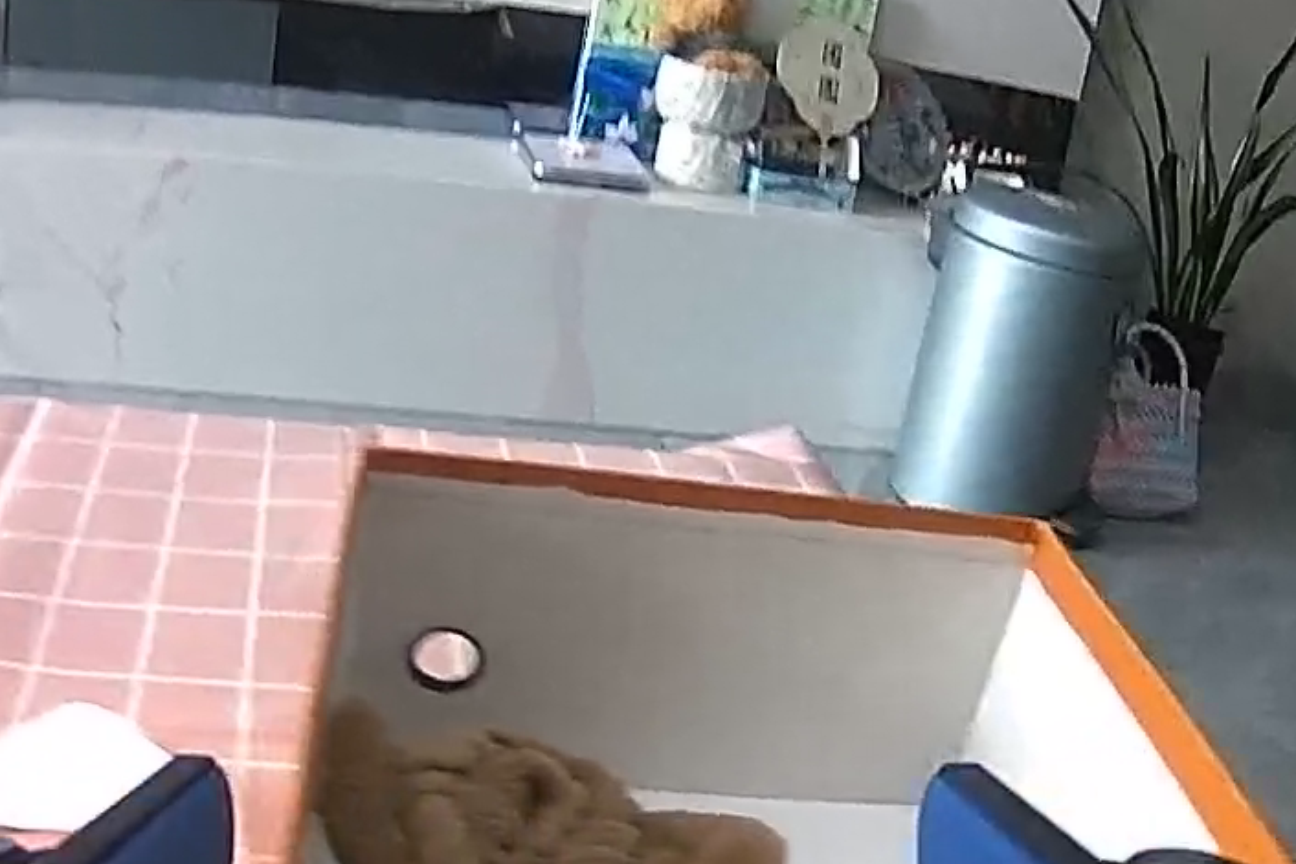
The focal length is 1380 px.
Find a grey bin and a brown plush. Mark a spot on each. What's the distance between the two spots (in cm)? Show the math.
Grey bin: pixel (1036, 292), depth ≈ 151.1 cm
Brown plush: pixel (465, 822), depth ≈ 33.8 cm
Gap across the image ≈ 61.9 cm
Depth gap = 151.1 - 33.8 = 117.3 cm
Total distance = √(gap across the image² + depth gap²) = √(61.9² + 117.3²) = 132.6 cm
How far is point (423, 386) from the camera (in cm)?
170.1
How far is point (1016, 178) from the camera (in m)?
1.87
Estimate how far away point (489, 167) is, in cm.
168.8
